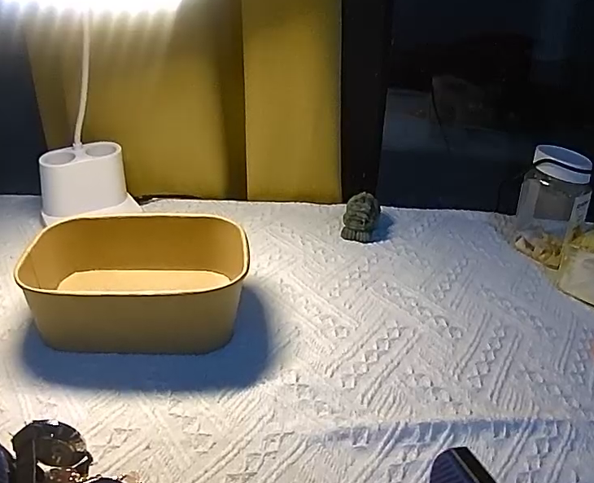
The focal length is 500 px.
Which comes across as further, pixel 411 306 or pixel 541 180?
pixel 541 180

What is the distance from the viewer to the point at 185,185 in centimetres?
57.2

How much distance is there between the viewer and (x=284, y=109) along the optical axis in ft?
1.70

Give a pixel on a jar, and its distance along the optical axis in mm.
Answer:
[553,192], 461 mm

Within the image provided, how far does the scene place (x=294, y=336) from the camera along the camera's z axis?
359 millimetres

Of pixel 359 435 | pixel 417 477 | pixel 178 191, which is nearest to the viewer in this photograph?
pixel 417 477

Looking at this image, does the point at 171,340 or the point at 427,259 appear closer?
the point at 171,340

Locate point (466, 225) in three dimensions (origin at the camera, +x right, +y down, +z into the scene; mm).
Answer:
(196, -22, 553)

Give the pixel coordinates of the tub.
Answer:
(134,279)

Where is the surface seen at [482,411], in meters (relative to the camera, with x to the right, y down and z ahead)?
(0.126, 0.107, 0.300)

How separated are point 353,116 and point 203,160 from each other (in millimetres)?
179

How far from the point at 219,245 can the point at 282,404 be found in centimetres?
15.6

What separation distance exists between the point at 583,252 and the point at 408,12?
1.016 ft

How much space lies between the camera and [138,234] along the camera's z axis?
40.2 centimetres

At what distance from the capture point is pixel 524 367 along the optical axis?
341 mm

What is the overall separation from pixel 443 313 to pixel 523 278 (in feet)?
0.40

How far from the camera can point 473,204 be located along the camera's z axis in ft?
2.02

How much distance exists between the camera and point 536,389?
1.051 feet

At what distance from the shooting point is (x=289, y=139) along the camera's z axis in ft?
1.76
